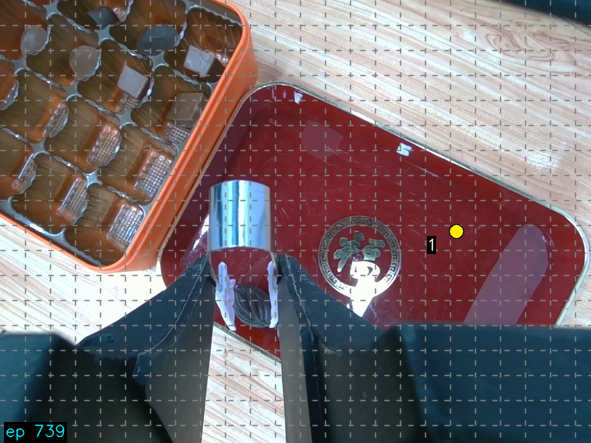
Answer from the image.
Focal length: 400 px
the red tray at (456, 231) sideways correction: 14.3 centimetres right
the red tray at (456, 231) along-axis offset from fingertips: 8.1 centimetres
